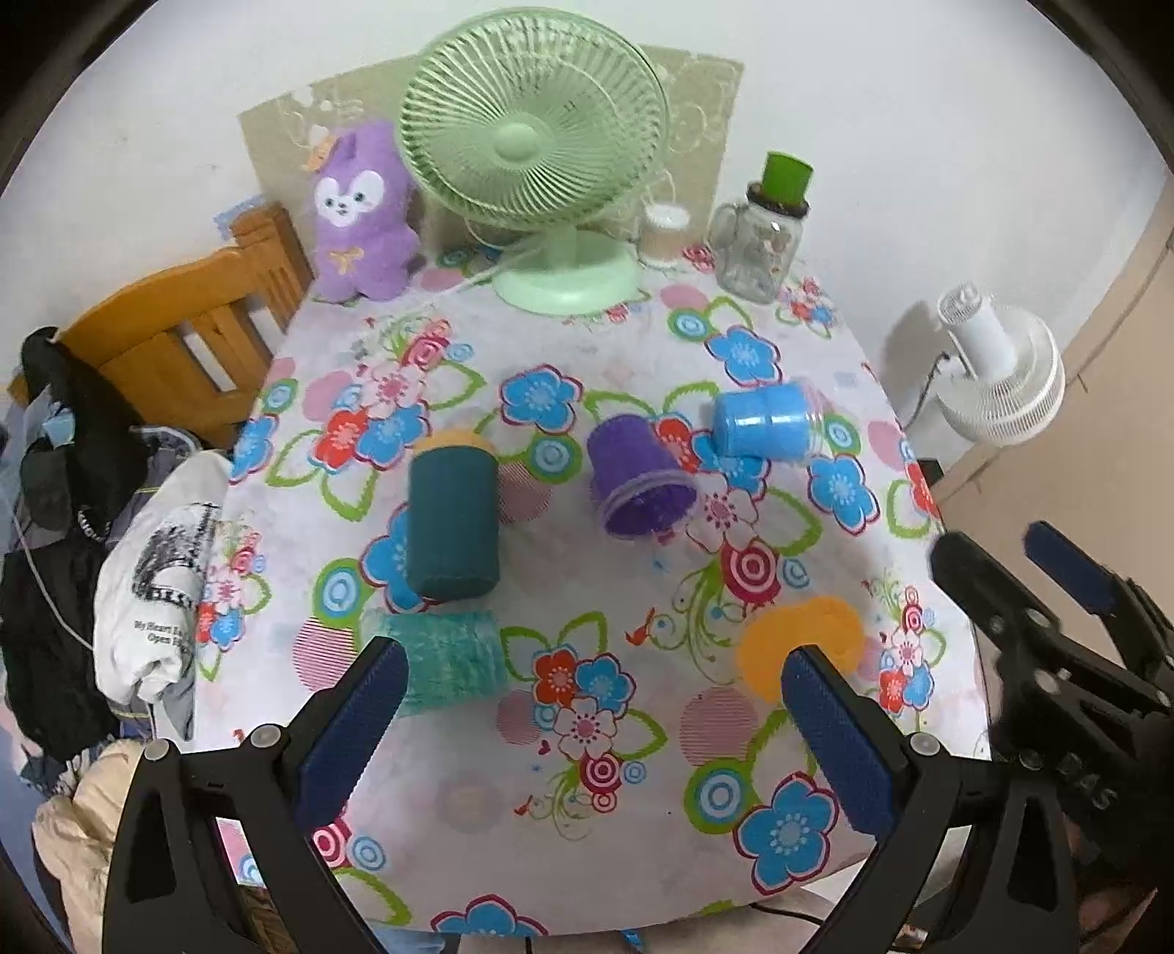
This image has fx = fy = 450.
Q: width check, the dark green cup located at (x=452, y=525) vs 3 cm: is it wider
A: Yes
Q: Determine whether the dark green cup located at (x=452, y=525) or the green lid is closer to the camera.
A: Of the dark green cup located at (x=452, y=525) and the green lid, the camera is closer to the dark green cup.
Q: depth check: the purple cup located at (x=639, y=481) vs the blue cup located at (x=767, y=424), which is farther
A: Comparing the blue cup located at (x=767, y=424) and the purple cup located at (x=639, y=481), the more distant object is the blue cup.
Q: Can you see whether the green fan or the purple plush toy is farther from the camera?
A: Looking at the green fan and the purple plush toy, the one further back is the purple plush toy.
Q: Check the length of the dark green cup located at (x=452, y=525). [cm]
A: The overall length of the dark green cup located at (x=452, y=525) works out to 11.9 cm.
